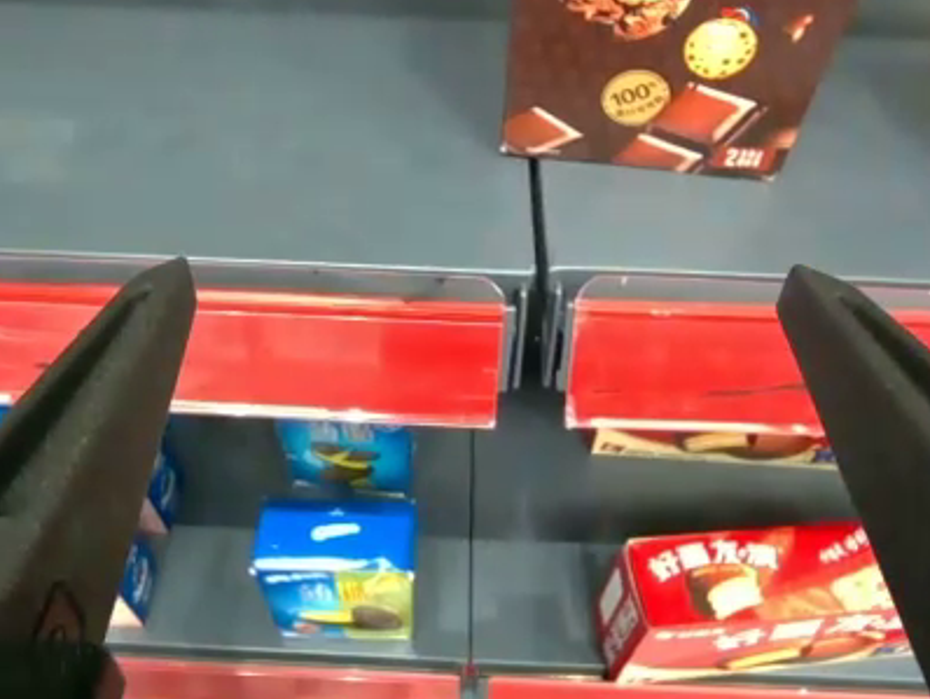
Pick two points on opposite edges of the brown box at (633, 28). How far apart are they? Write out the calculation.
Real size ≈ 8.7 cm
Endpoints: (511, 25), (840, 35)
Apparent size = √((840 − 511)² + (35 − 25)²) = 329 px
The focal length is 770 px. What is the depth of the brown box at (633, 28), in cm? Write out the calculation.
Distance = focal length × real size ÷ apparent size = 770 × 8.7 ÷ 329 = 20.4 cm
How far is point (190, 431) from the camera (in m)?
0.64
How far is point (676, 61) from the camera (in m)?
0.21
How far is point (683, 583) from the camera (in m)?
0.46
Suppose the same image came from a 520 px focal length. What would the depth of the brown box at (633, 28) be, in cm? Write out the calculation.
Distance = focal length × real size ÷ apparent size = 520 × 8.7 ÷ 329 = 13.8 cm
